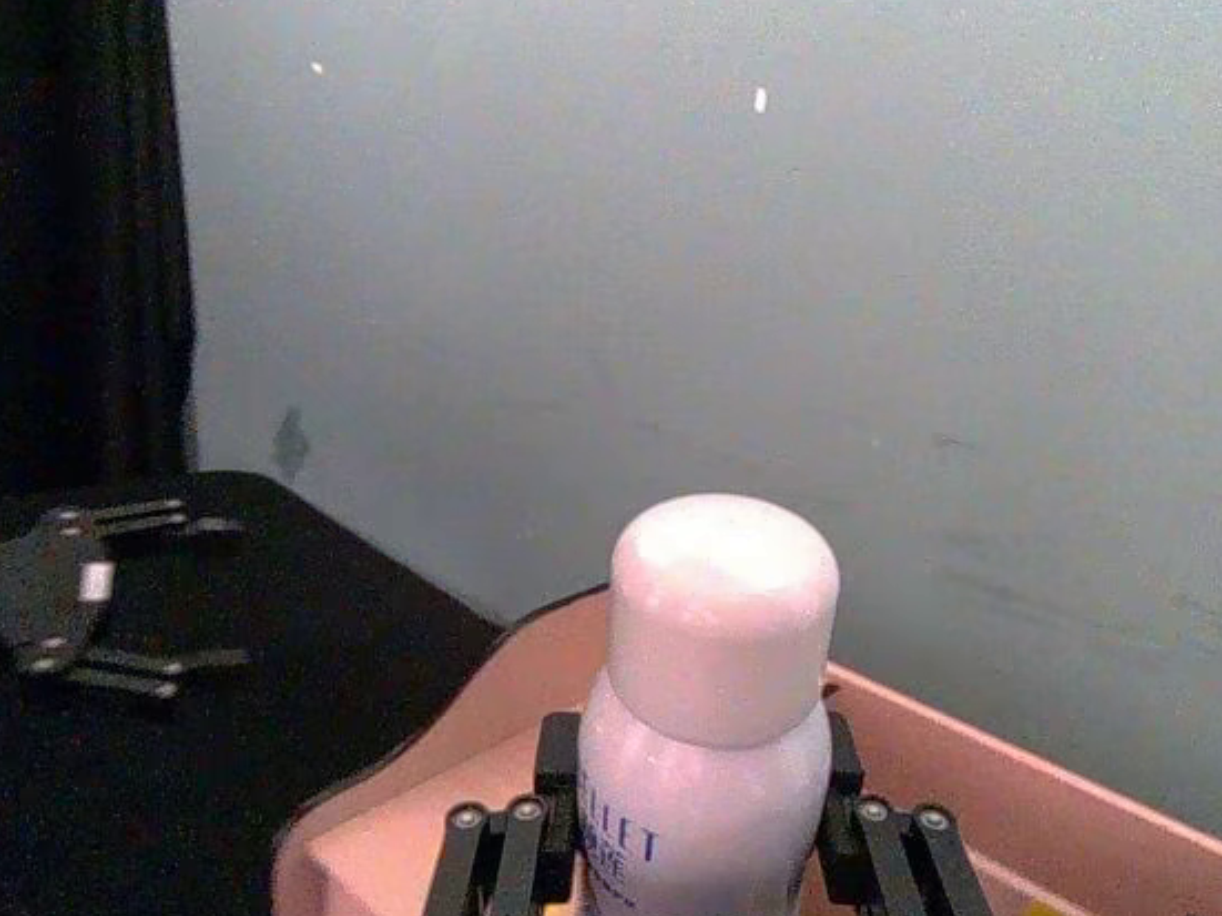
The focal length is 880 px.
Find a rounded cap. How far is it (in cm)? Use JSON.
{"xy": [726, 584], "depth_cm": 11.6}
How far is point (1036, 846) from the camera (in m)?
0.310
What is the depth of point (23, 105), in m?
0.772
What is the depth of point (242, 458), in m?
0.885
